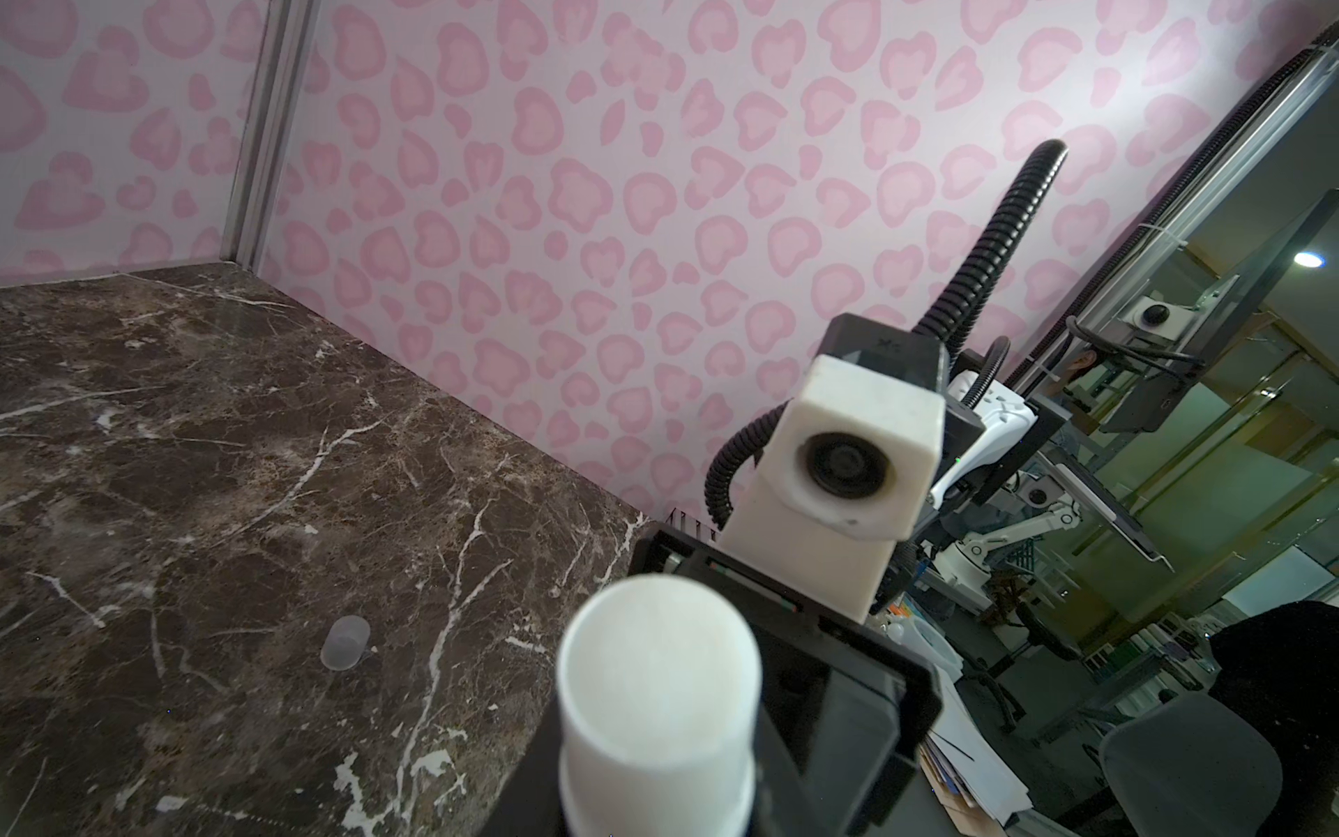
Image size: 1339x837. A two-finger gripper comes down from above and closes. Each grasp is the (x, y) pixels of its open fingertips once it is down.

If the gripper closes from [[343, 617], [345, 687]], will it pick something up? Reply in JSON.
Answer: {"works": true}

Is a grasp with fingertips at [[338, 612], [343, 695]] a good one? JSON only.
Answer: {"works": true}

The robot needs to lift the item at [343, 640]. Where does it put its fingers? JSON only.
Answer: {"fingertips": [[307, 642], [375, 658]]}

